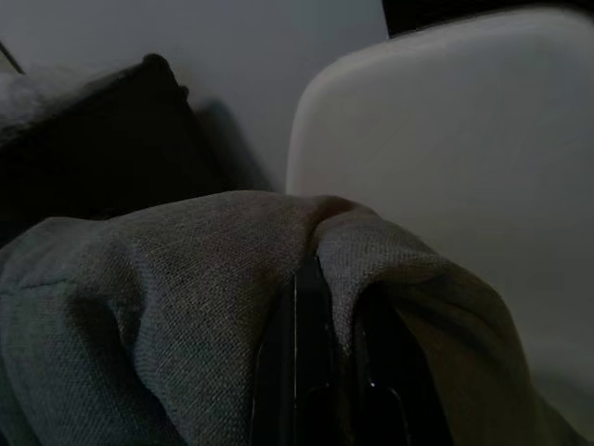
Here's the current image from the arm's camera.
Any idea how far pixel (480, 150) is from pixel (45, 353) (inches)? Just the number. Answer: 12.5
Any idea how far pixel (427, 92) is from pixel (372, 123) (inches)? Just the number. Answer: 2.1
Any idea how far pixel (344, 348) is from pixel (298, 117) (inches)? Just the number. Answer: 12.2
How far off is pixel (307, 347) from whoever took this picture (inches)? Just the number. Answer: 2.7
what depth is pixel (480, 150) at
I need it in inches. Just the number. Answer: 12.2
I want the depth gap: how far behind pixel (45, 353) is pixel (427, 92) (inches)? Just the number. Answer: 9.2
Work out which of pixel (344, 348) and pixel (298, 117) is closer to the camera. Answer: pixel (344, 348)
